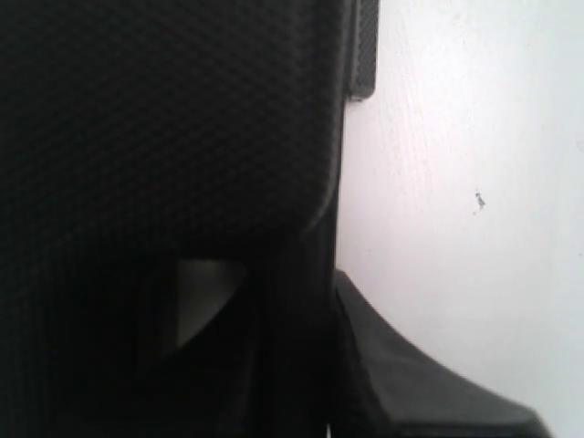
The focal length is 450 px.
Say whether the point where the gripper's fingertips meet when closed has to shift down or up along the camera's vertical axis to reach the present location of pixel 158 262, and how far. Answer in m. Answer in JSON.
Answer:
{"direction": "up", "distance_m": 0.024}

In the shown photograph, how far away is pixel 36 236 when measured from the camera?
6.9 cm

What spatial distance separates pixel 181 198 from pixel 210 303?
0.062 metres

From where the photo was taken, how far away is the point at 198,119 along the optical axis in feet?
0.222

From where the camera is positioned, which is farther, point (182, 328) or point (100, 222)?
point (182, 328)

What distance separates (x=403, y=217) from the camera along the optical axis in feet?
0.406

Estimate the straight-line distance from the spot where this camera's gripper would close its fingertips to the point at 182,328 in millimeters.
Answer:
31

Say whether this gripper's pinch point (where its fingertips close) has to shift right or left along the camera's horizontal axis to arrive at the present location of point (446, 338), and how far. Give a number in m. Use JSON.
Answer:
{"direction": "right", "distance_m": 0.043}

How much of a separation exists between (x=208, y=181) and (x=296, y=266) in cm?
2.5

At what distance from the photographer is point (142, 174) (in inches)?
2.69

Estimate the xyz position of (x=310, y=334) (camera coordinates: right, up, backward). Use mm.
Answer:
(4, -25, -84)

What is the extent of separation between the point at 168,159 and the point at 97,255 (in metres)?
0.019

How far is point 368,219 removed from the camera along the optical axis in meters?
0.124

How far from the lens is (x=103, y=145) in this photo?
0.067 metres

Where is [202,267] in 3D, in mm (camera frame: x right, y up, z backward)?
(-24, -18, -123)

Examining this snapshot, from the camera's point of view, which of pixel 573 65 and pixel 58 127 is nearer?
pixel 58 127

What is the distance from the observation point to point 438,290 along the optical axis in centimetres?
12.7

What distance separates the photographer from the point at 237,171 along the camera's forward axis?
6.9cm

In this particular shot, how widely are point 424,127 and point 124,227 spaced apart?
8.2 centimetres

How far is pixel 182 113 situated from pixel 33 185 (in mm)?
24

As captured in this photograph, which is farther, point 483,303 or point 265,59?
point 483,303

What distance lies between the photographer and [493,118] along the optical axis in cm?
11.9

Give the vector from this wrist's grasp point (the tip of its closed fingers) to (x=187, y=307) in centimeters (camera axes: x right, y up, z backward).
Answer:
(-3.0, 0.4, -0.3)

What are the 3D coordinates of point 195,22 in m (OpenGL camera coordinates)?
(-0.014, 0.026, -0.066)

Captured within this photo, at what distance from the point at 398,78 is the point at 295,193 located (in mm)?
62
